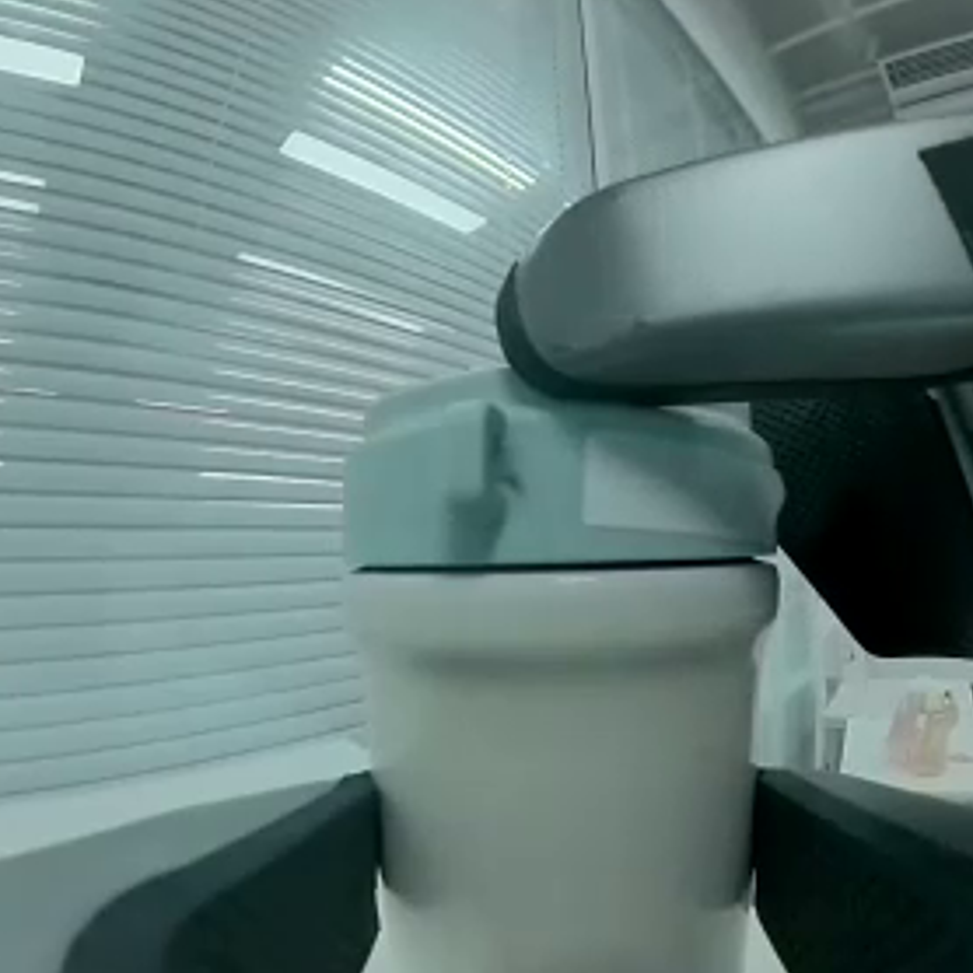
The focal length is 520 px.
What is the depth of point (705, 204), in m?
0.060
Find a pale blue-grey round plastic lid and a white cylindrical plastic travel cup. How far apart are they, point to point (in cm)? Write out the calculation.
Pale blue-grey round plastic lid: pixel (561, 488), depth ≈ 6.4 cm
White cylindrical plastic travel cup: pixel (554, 698), depth ≈ 6.4 cm
Difference across the image ≈ 2.6 cm
Depth difference = 6.4 - 6.4 = 0.0 cm
Distance = sqrt(difference across the image^2 + depth difference^2) = sqrt(2.6^2 + 0.0^2) = 2.6 cm
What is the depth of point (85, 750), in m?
0.285
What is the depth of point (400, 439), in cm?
7.0
